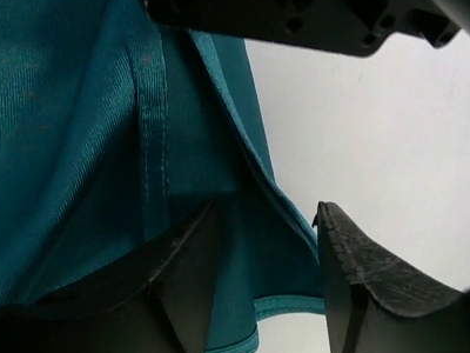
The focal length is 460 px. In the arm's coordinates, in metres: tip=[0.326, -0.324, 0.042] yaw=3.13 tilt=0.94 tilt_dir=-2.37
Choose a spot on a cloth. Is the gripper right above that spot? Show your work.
Cloth: pixel (73, 124)
Spot straight below the gripper: (219, 189)
Gap right in the image: about -0.046 m
Gap up in the image: about 0.031 m
Image right, in the arm's axes = (cos(yaw), sin(yaw)) = (cos(3.13), sin(3.13)) = (-1.000, 0.012)
Image up, in the arm's axes = (-sin(yaw), cos(yaw)) = (-0.012, -1.000)
Move = gap right * image right + gap up * image up = -0.046 * (-1.000, 0.012) + 0.031 * (-0.012, -1.000) = (0.046, -0.032) m
New position = tip + move = (0.326, -0.324) + (0.046, -0.032) = (0.372, -0.356) m
Distance to move = sqrt(0.046^2 + (-0.032)^2) = 0.056 m
Lined up (within 0.02 m)? 0.056 >= 0.02, so no
